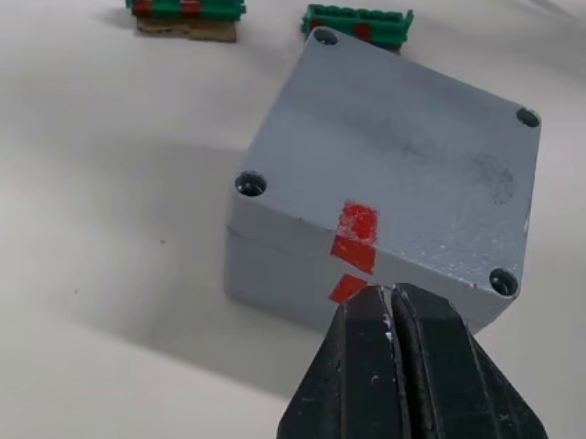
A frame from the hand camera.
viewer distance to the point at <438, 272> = 12.1 centimeters.
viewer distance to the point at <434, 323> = 7.2 centimeters.
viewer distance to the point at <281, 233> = 13.0 centimeters.
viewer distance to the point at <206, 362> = 14.9 centimeters.
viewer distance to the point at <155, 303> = 15.6 centimeters.
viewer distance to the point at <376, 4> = 25.9 centimeters.
